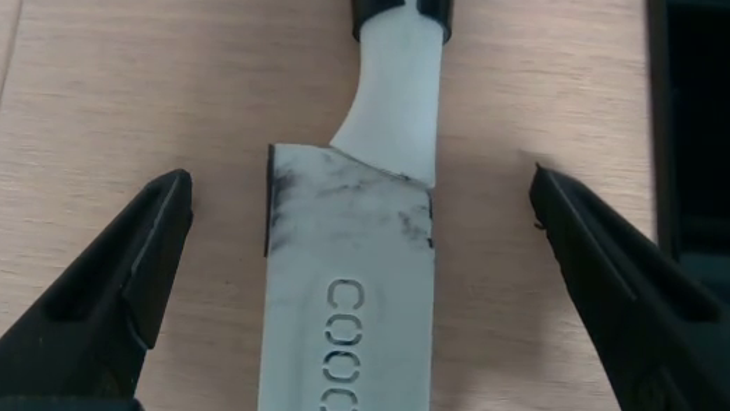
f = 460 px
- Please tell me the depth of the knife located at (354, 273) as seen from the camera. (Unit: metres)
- It's roughly 0.110m from the lens.
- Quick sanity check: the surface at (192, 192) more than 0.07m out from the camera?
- yes
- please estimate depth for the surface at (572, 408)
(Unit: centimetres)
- 12.5cm from the camera.
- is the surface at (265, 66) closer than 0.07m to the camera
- no
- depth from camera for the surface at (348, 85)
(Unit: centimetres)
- I'd say 14.0cm.
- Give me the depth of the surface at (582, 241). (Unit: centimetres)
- About 10.5cm from the camera.
